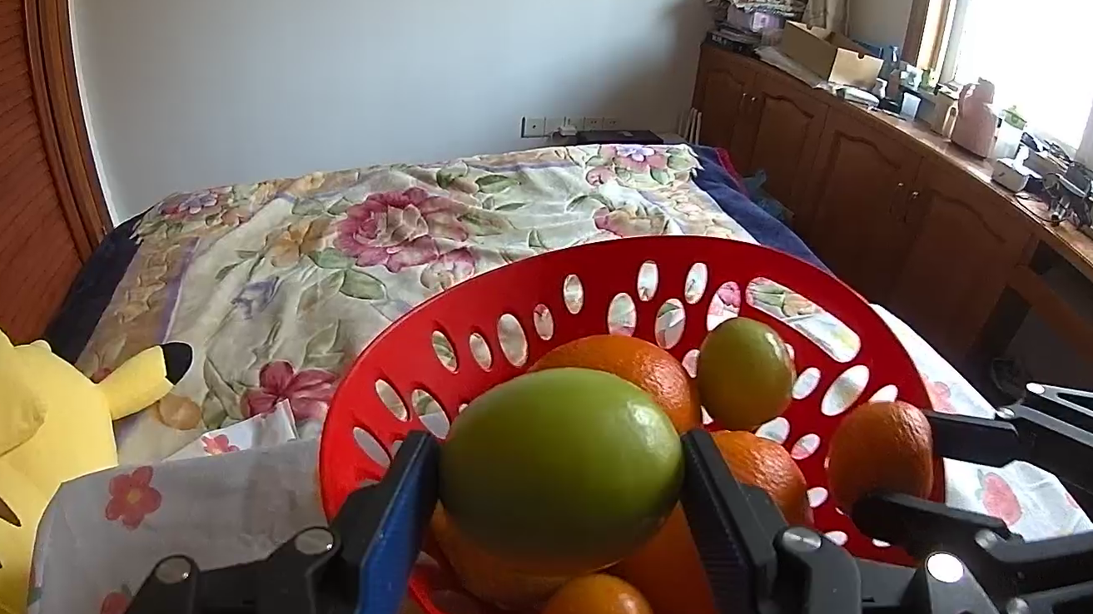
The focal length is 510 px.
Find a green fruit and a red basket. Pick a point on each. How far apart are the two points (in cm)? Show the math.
Green fruit: at (564, 464), depth ≈ 9.7 cm
Red basket: at (425, 367), depth ≈ 21.2 cm
Gap in the image plane ≈ 5.9 cm
Depth gap = 21.2 − 9.7 = 11.5 cm
Straight-line distance = √(gap in the image plane² + depth gap²) = √(5.9² + 11.5²) = 12.9 cm
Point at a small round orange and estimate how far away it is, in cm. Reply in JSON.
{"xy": [883, 442], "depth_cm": 13.9}
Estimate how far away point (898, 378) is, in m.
0.195
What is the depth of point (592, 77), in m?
1.878
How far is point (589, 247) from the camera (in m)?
0.266
